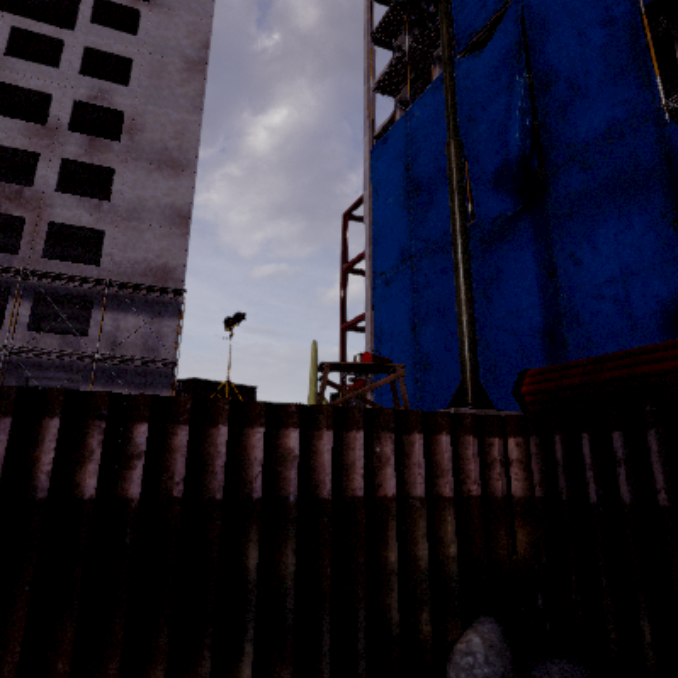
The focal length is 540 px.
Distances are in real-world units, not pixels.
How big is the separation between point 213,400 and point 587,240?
1245 centimetres

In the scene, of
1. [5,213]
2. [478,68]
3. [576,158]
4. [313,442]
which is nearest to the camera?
[313,442]

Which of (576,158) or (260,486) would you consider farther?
(576,158)

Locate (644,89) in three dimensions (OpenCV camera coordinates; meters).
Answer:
(8.17, -6.70, 13.91)

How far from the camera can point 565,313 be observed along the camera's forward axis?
1603 centimetres

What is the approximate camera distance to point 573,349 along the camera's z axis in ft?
51.4

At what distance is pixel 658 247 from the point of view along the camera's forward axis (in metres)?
13.4

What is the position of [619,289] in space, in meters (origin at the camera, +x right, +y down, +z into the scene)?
(7.40, -1.37, 14.37)

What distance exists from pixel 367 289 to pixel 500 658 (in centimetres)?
2595

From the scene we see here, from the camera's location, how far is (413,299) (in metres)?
23.9

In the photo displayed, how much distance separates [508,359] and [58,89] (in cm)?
2982

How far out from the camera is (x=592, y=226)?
50.1ft

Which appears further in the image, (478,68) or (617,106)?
(478,68)

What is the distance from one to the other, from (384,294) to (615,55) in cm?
1420

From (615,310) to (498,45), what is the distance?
11.5 metres

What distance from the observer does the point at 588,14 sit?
621 inches

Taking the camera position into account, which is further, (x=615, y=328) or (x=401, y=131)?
(x=401, y=131)

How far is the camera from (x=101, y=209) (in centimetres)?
3035

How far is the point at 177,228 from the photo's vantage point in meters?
32.0

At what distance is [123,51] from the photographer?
3264 centimetres

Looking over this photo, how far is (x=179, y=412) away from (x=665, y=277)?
1195 centimetres

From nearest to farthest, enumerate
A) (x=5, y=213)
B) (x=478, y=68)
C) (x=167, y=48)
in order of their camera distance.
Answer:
(x=478, y=68), (x=5, y=213), (x=167, y=48)

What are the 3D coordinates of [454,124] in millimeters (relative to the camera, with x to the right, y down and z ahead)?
(2491, -4629, 11236)
